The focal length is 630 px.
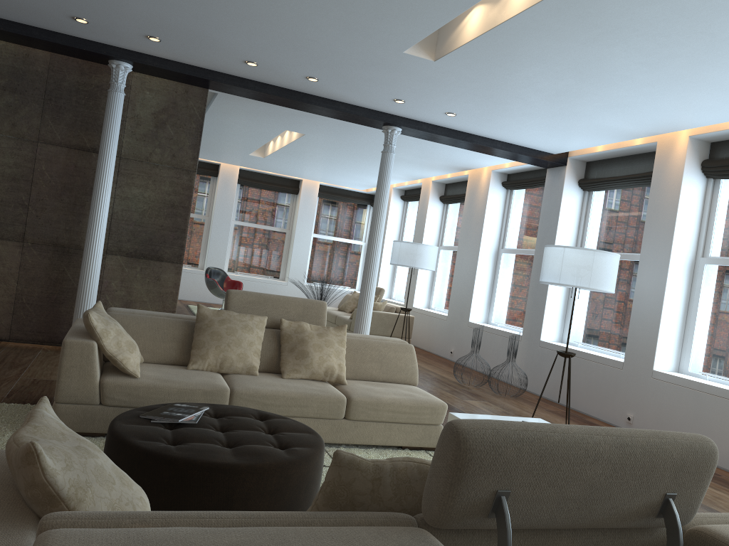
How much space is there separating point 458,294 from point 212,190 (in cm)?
648

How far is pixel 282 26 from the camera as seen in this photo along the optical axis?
4.86 m

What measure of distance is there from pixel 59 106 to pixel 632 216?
20.6ft

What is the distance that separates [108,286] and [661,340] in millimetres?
5621

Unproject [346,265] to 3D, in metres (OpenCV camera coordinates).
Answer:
(-0.43, -0.18, 14.94)

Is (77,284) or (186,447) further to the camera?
(77,284)

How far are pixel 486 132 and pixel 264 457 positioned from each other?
542 centimetres

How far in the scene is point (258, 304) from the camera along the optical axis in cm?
474

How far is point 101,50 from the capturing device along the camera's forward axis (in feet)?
19.7

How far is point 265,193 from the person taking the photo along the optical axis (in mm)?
14215

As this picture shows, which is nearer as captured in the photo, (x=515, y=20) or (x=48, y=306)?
(x=515, y=20)

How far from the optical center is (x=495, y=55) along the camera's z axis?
4.79 m

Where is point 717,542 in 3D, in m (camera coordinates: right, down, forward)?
(0.92, 0.70, 1.64)

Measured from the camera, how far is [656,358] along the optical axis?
20.4ft

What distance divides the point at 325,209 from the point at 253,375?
1056 centimetres

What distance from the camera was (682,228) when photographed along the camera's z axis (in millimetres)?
6236

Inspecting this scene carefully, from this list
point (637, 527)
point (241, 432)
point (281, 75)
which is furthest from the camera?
point (281, 75)

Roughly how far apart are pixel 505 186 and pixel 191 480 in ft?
25.8

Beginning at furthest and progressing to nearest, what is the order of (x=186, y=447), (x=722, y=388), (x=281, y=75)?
(x=281, y=75) > (x=722, y=388) > (x=186, y=447)

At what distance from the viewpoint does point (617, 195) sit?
7529mm

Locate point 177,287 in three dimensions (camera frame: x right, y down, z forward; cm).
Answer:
(-201, 16, 679)

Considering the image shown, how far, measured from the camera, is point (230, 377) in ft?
14.0

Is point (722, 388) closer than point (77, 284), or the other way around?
point (722, 388)
